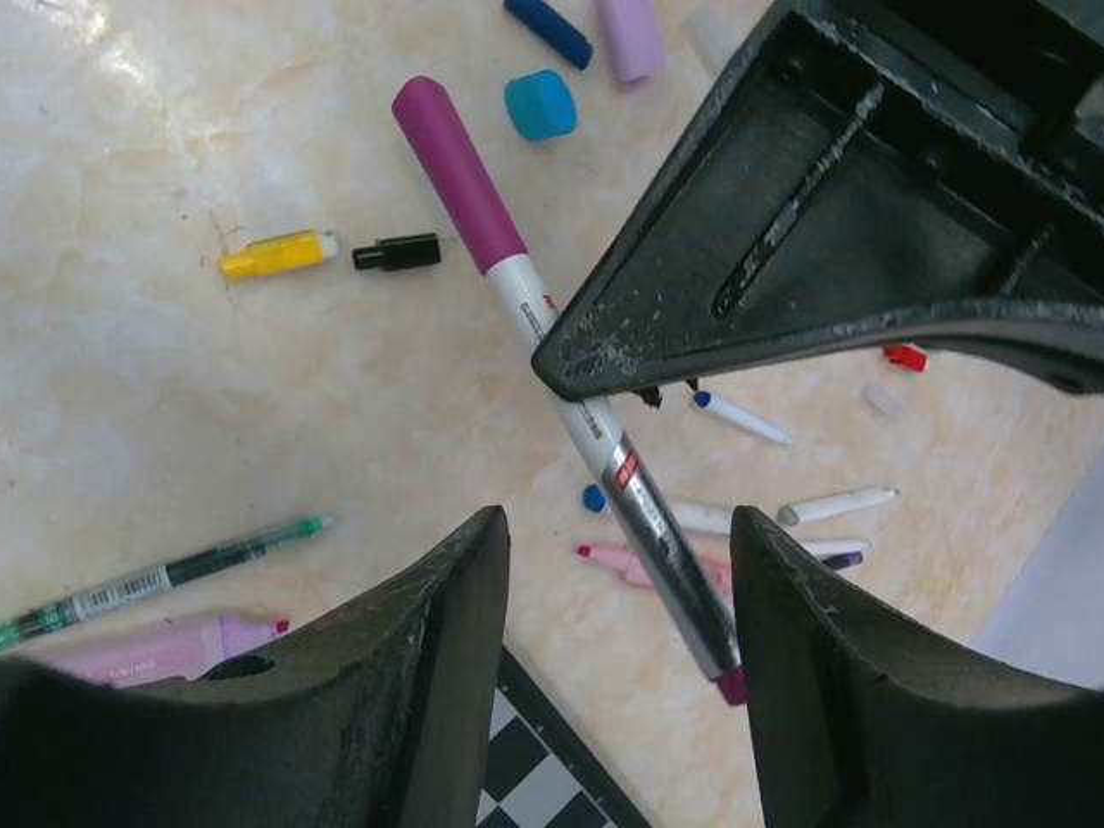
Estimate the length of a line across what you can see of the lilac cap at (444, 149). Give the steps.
Actual size ≈ 3.8 cm
Edge pixels: (409, 82), (503, 259)
Size in pixels = √((503 − 409)² + (259 − 82)²) = 200 px
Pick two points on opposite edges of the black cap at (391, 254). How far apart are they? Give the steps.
Actual size ≈ 3.3 cm
Edge pixels: (352, 260), (438, 248)
Size in pixels = √((438 − 352)² + (260 − 248)²) = 87 px
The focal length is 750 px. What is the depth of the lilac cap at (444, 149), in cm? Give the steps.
Distance = focal length × actual size / size in pixels = 750 × 3.8 / 200 = 14.2 cm
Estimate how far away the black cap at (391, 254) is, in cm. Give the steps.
Distance = focal length × actual size / size in pixels = 750 × 3.3 / 87 = 28.4 cm
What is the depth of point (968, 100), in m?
0.125
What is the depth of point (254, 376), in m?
0.289
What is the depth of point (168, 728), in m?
0.043
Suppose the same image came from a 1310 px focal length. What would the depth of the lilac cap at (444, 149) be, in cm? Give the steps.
Distance = focal length × actual size / size in pixels = 1310 × 3.8 / 200 = 24.9 cm
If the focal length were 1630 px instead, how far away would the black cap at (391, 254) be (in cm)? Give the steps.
Distance = focal length × actual size / size in pixels = 1630 × 3.3 / 87 = 61.8 cm
